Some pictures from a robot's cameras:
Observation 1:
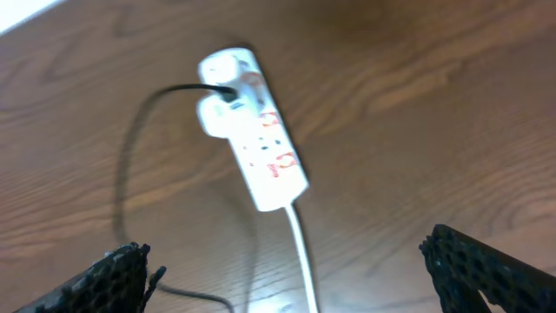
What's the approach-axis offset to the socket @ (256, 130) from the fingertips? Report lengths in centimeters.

25.2 cm.

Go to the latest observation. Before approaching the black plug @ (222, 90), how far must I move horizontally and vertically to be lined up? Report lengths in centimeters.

6.1 cm to the left, then 0.7 cm up.

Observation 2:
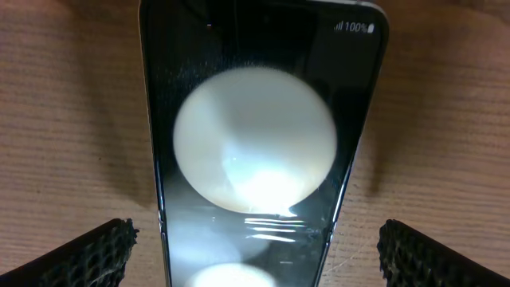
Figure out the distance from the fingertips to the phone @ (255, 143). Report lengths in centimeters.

3.5 cm.

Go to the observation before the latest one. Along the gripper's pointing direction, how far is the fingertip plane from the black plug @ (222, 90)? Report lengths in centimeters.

24.3 cm.

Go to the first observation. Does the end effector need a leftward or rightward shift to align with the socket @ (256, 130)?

Left.

